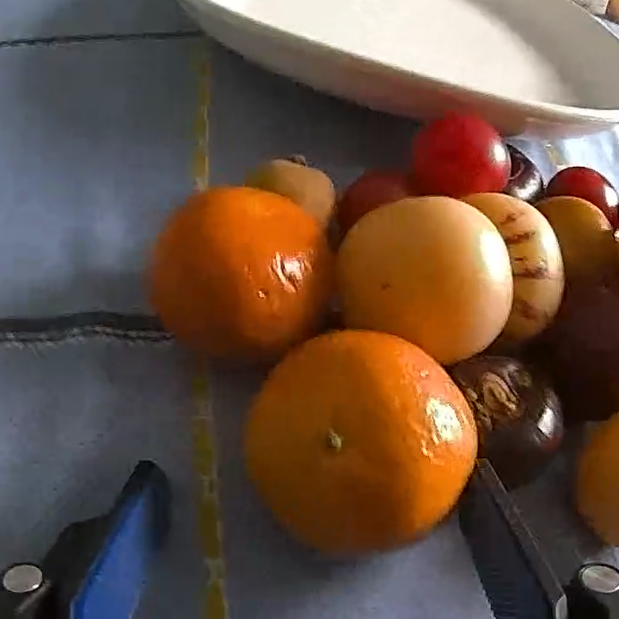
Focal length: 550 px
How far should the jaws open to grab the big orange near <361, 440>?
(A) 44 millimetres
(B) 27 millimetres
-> A
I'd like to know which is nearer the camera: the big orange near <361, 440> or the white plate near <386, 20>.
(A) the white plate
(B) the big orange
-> B
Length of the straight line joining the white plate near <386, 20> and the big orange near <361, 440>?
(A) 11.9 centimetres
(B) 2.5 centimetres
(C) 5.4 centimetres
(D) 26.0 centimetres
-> D
